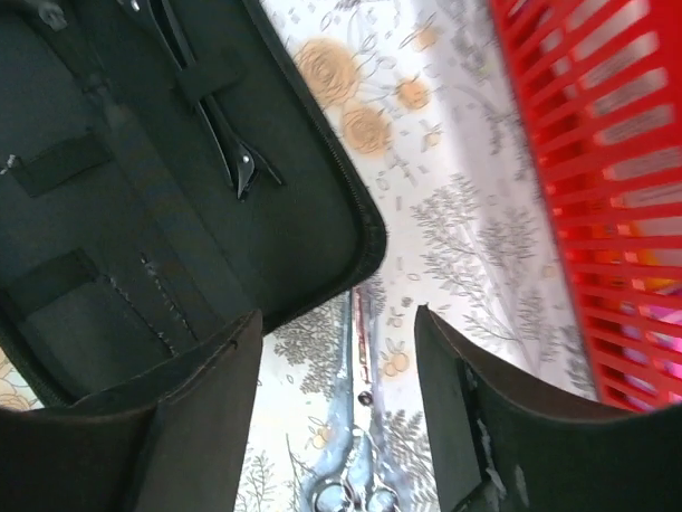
Point (107, 244) and point (518, 114): which is further from the camera?
A: point (107, 244)
B: point (518, 114)
Answer:
B: point (518, 114)
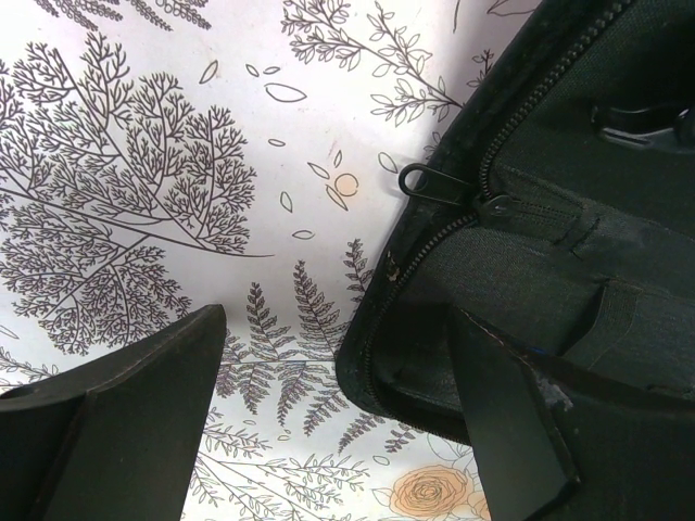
Point (126, 253) and point (403, 450): which is further from the camera?
A: point (126, 253)
B: point (403, 450)
Answer:
B: point (403, 450)
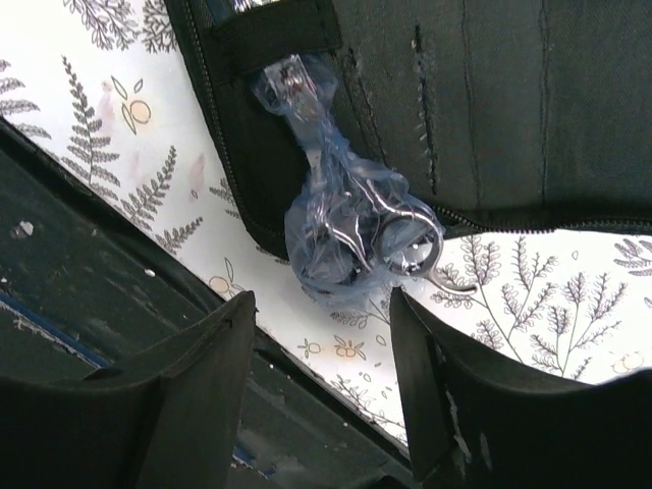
Point (101, 93) and point (97, 217): which is further from the camera?
A: point (97, 217)
B: point (101, 93)
Answer:
A: point (97, 217)
